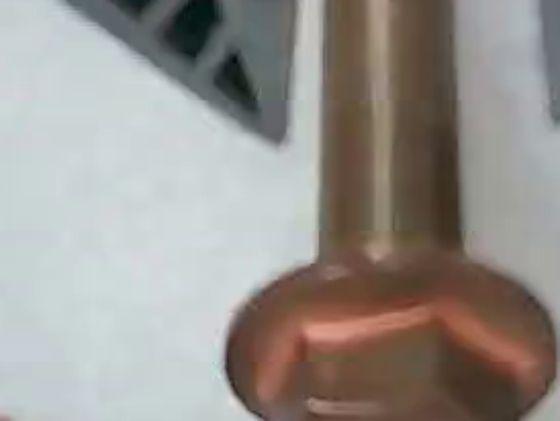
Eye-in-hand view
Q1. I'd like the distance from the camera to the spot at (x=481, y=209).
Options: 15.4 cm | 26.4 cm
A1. 15.4 cm

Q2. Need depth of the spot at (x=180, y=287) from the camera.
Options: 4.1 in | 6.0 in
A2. 6.0 in

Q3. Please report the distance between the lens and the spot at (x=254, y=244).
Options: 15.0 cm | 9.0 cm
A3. 15.0 cm

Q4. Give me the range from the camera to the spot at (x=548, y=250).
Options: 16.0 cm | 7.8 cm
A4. 16.0 cm

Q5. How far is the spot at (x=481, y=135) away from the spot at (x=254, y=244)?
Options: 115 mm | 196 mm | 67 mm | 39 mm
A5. 39 mm

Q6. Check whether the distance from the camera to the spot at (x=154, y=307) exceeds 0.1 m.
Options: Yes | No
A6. Yes

